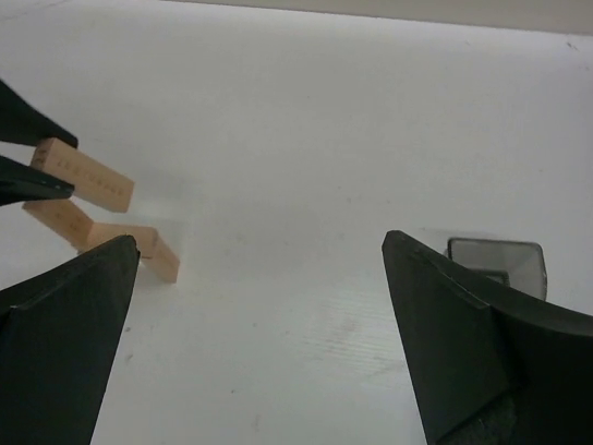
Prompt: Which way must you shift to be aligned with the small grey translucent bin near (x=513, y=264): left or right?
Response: right

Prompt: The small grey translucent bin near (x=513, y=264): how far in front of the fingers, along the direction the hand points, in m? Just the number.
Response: 0.121

